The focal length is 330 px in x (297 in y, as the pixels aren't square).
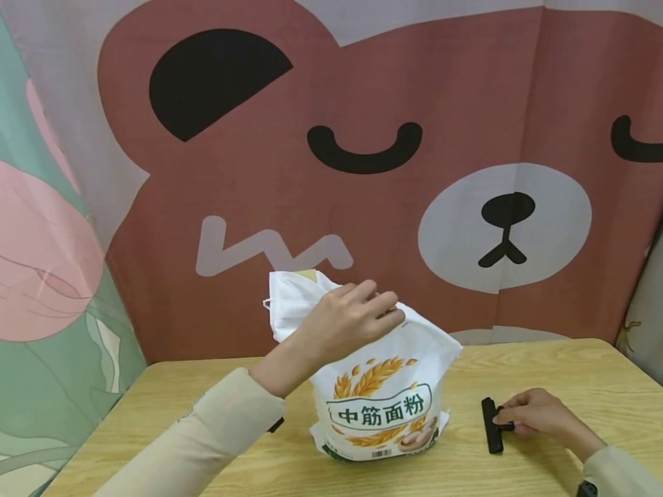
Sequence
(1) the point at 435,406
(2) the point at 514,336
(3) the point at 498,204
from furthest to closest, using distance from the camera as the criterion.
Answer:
(2) the point at 514,336 > (3) the point at 498,204 > (1) the point at 435,406

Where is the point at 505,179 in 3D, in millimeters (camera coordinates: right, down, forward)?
(302, -134, 539)

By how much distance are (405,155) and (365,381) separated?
0.388 meters

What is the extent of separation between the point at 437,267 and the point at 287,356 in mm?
390

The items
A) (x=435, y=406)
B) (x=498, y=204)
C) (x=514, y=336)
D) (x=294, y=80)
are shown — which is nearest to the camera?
(x=435, y=406)

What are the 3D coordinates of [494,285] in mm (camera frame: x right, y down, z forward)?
(325, 82, 622)

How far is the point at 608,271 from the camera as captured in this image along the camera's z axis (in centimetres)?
59.2

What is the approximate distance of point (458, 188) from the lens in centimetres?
55.3

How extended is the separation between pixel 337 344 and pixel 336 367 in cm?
12.1

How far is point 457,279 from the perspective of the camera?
0.621 metres

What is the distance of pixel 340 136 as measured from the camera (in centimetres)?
51.8

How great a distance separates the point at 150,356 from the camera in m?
0.721

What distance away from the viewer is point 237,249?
0.617 metres

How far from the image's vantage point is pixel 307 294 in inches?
17.22

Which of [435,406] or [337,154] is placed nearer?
[435,406]

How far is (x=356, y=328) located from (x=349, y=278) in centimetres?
32.8

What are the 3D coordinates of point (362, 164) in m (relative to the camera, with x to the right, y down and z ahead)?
(0.052, -0.156, 0.540)

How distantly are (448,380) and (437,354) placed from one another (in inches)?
8.98

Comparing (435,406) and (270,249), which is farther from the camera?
(270,249)

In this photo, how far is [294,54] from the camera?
18.74 inches

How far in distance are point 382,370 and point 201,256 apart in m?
0.408

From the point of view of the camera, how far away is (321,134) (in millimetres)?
519

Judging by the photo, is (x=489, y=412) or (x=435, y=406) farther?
(x=489, y=412)
